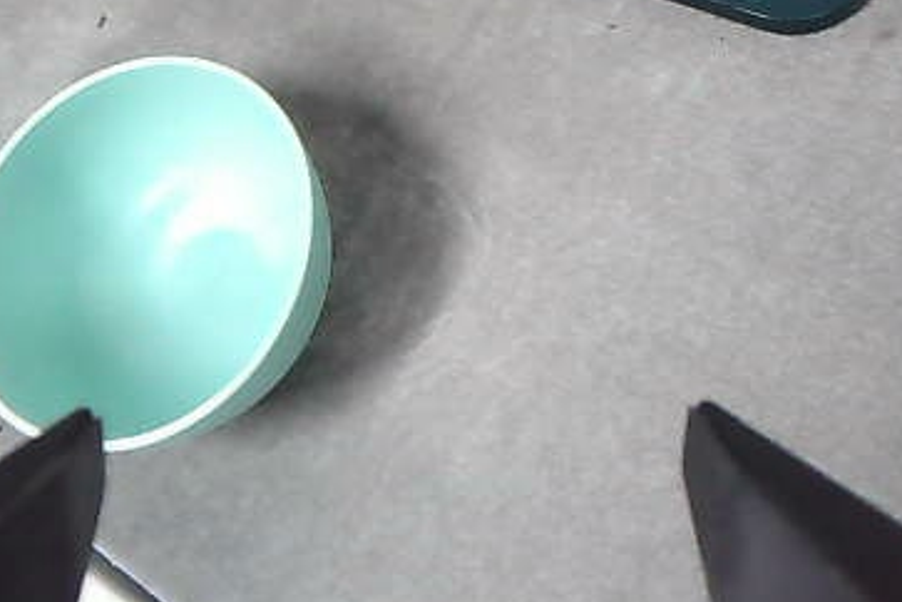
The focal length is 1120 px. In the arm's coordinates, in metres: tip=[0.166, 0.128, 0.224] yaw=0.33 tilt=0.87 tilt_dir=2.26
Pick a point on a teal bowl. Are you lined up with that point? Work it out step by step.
Teal bowl: at (137, 254)
Spot straight below the gripper: (685, 592)
Gap right in the image: about -0.170 m
Gap up in the image: about 0.108 m
Image right, in the arm's axes = (cos(yaw), sin(yaw)) = (cos(0.33), sin(0.33)) = (0.946, 0.324)
Image up, in the arm's axes = (-sin(yaw), cos(yaw)) = (-0.324, 0.946)
Move = gap right * image right + gap up * image up = -0.170 * (0.946, 0.324) + 0.108 * (-0.324, 0.946) = (-0.196, 0.047) m
New position = tip + move = (0.166, 0.128) + (-0.196, 0.047) = (-0.030, 0.175) m
Distance to move = sqrt((-0.196)^2 + 0.047^2) = 0.202 m
Lined up (within 0.02 m)? 0.202 >= 0.02, so no
